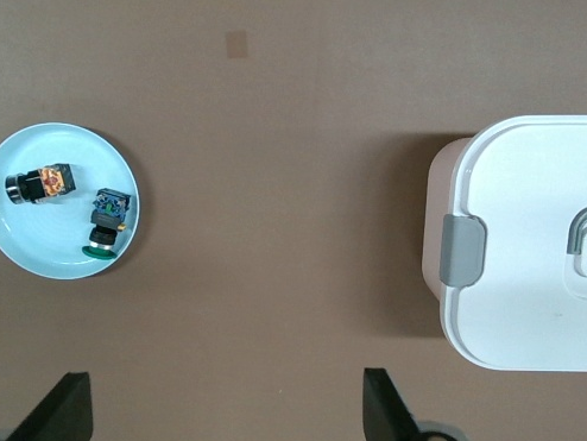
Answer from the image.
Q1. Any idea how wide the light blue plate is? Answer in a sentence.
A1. I'd put it at 18.9 cm.

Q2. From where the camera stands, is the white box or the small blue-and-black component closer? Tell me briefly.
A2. The white box.

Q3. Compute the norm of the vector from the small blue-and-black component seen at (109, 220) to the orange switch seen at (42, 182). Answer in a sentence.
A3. I get 8.6 cm.

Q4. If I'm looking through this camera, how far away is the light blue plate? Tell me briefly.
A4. Around 55.9 cm.

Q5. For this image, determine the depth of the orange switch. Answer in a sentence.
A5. That's 51.4 cm.

